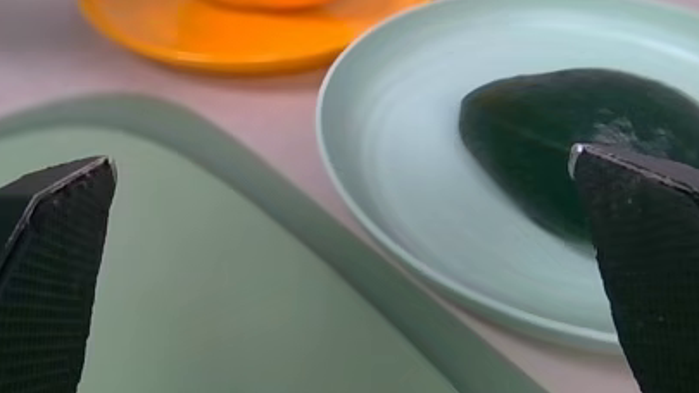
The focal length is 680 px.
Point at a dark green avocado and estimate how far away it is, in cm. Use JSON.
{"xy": [523, 121], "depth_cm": 23.4}
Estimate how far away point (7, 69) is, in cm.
33.1
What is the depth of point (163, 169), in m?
0.264
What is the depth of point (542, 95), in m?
0.242
